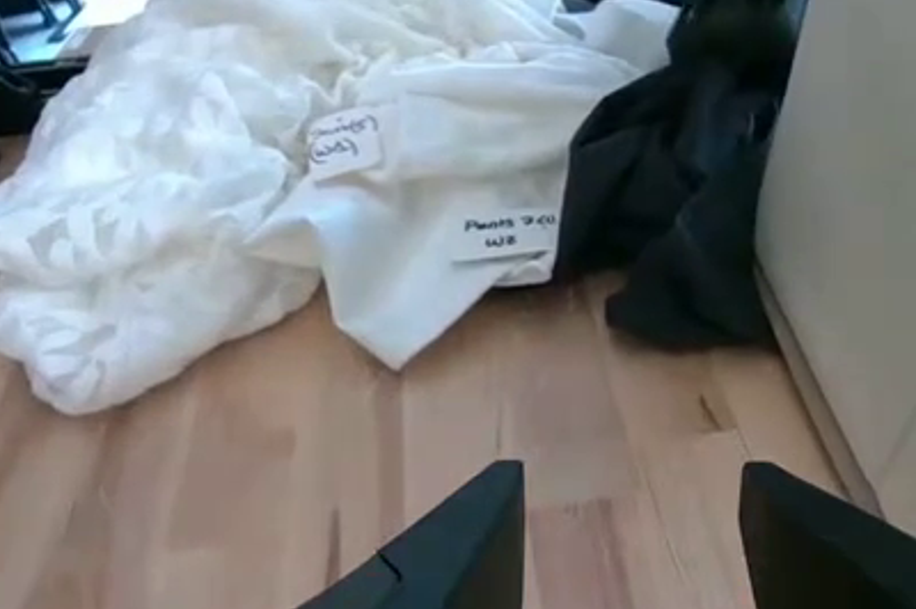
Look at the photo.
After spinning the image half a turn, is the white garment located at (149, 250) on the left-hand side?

no

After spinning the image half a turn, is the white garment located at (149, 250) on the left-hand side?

no

